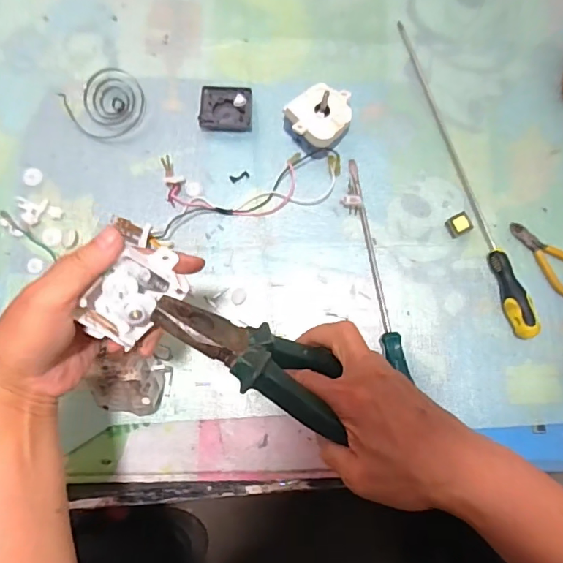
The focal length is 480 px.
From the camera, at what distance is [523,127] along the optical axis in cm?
53.4

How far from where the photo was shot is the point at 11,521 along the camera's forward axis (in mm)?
288

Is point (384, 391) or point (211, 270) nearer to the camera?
point (384, 391)

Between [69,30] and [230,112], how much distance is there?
8.24 inches

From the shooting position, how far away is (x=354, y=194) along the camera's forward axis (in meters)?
0.52

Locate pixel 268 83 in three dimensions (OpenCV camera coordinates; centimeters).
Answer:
(-1.4, -22.4, 55.0)

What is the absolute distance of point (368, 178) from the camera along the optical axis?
52.8 centimetres

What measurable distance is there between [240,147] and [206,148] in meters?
0.04

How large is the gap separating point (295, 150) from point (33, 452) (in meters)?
0.37

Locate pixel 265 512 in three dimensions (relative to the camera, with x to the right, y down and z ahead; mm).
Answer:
(-24, 356, 743)

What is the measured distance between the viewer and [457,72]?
21.42 inches

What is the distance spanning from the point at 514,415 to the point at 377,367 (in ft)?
0.82

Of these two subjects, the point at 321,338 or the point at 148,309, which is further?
the point at 321,338

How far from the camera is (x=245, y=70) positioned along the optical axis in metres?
0.55

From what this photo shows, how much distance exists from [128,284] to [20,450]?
0.12m

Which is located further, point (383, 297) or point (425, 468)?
point (383, 297)

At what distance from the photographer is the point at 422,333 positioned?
1.629 feet

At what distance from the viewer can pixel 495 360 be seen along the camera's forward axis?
0.49m

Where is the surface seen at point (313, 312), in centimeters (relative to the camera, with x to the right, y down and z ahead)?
(3.4, 3.3, 50.8)

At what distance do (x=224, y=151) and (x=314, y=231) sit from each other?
13.4 centimetres

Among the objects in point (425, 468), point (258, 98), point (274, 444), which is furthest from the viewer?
point (258, 98)

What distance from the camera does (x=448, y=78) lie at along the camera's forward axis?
0.54 meters

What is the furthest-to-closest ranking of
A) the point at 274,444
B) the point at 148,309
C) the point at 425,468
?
the point at 274,444
the point at 148,309
the point at 425,468
